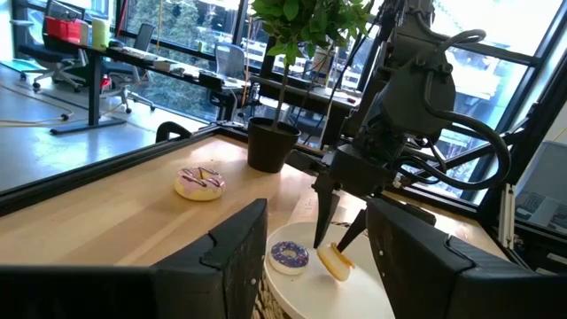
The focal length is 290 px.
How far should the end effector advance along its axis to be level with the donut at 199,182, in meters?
0.299 m
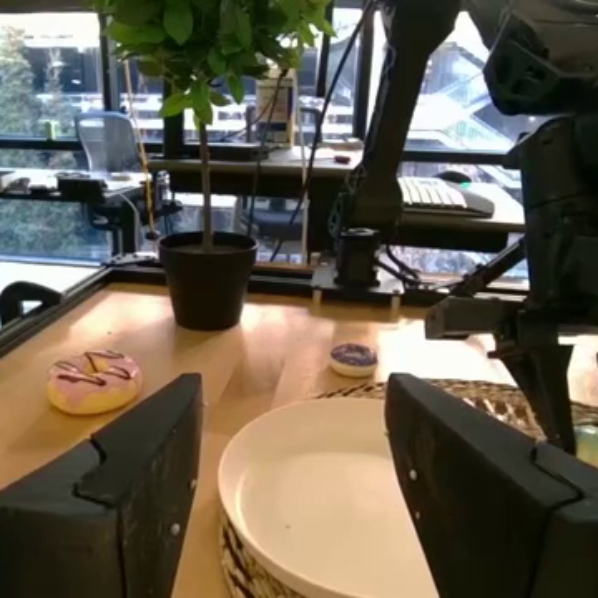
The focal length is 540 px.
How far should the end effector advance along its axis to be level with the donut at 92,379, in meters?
0.291 m
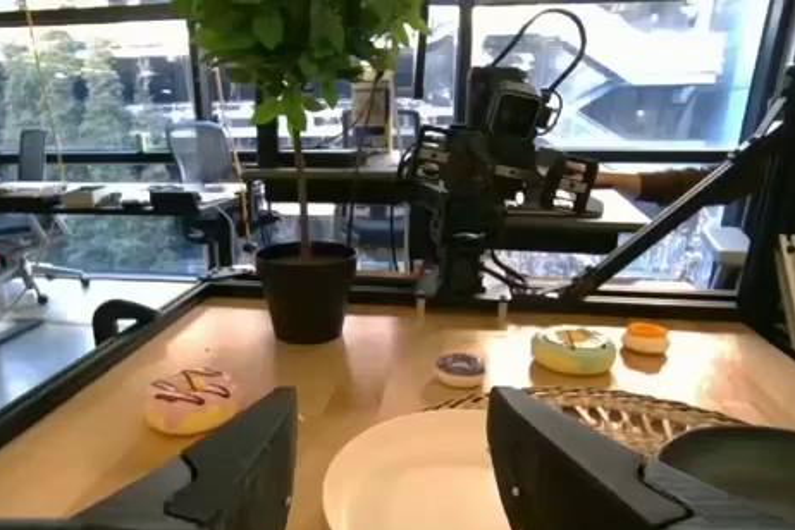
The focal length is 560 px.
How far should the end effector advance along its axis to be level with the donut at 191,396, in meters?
0.293 m
